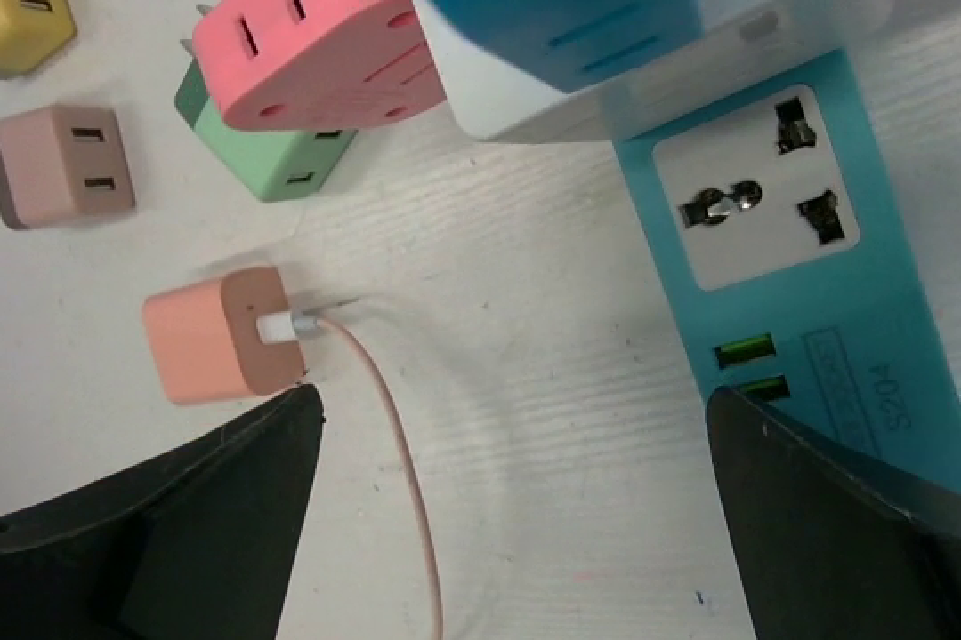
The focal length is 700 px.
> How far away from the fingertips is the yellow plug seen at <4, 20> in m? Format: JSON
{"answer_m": 0.234}
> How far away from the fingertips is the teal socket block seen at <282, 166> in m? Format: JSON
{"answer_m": 0.105}
